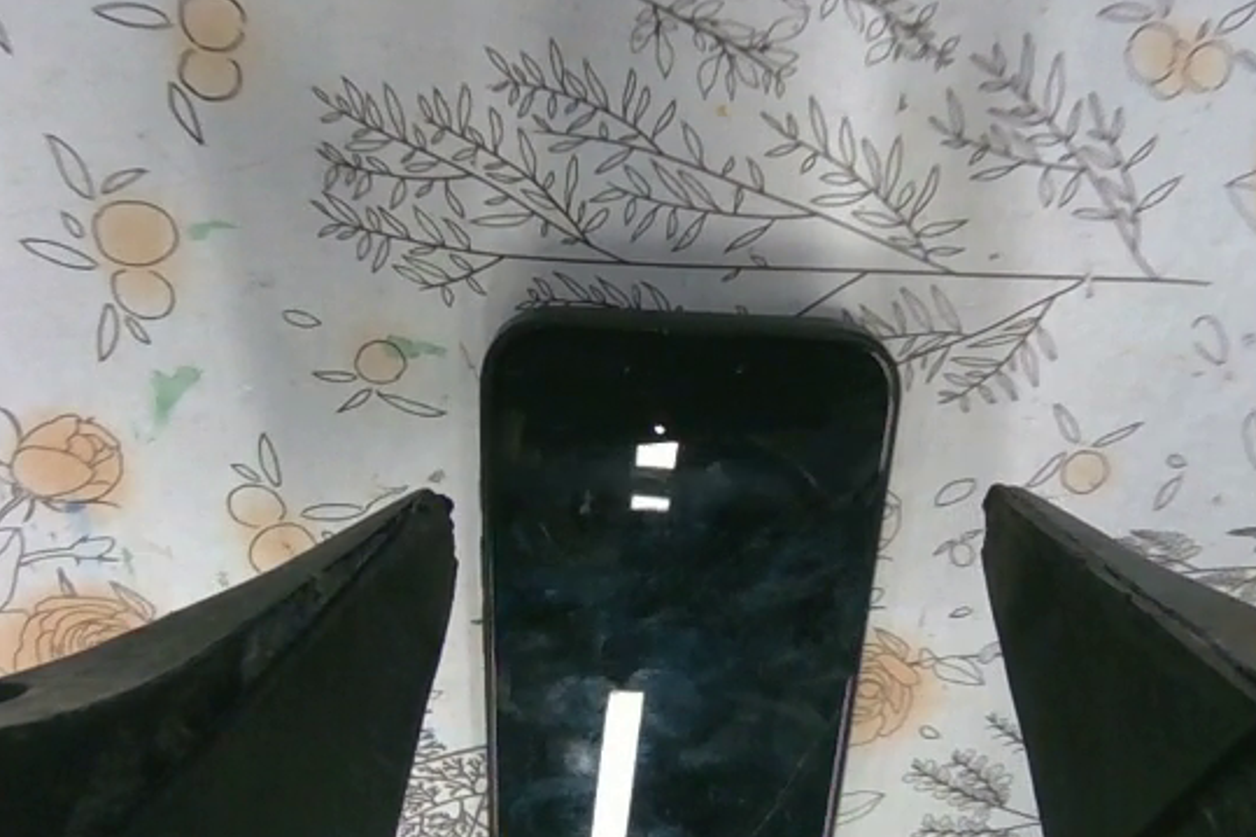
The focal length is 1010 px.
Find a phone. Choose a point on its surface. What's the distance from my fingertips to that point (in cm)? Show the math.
Where the fingertips would meet: pixel (717, 513), depth: about 14.9 cm
Phone: pixel (688, 430), depth: about 17.4 cm
Ahead = object depth - fingertip depth = 17.4 - 14.9 = 2.5 cm
Right of the fingertips: about -0.5 cm
Down from the fingertips: about -1.1 cm
Total distance = sqrt(ahead^2 + right^2 + down^2) = sqrt(2.5^2 + (-0.5)^2 + (-1.1)^2) = 2.8 cm
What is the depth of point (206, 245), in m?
0.164
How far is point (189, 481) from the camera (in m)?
0.177
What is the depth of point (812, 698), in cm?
19.6
